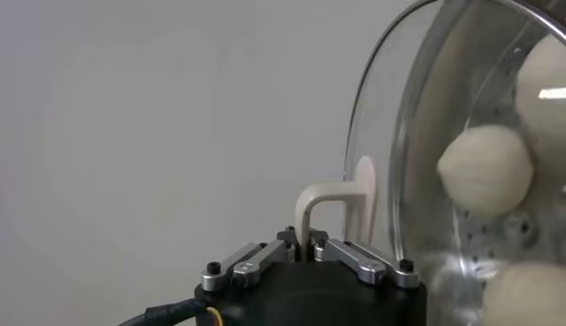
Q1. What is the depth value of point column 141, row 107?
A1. The distance from the camera to point column 141, row 107 is 0.515 metres.

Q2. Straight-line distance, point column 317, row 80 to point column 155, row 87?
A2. The direct distance between point column 317, row 80 and point column 155, row 87 works out to 0.282 metres.

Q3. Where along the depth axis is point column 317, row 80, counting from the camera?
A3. The z-distance from the camera to point column 317, row 80 is 0.495 metres.

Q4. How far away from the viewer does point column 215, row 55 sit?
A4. Looking through the camera, point column 215, row 55 is about 0.495 metres away.

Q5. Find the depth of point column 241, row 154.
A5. From where the picture was taken, point column 241, row 154 is about 0.522 metres away.

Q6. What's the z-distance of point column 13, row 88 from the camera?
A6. The camera depth at point column 13, row 88 is 0.523 metres.

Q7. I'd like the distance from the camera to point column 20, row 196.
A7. The depth of point column 20, row 196 is 0.560 metres.

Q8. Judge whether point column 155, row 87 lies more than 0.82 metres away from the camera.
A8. no

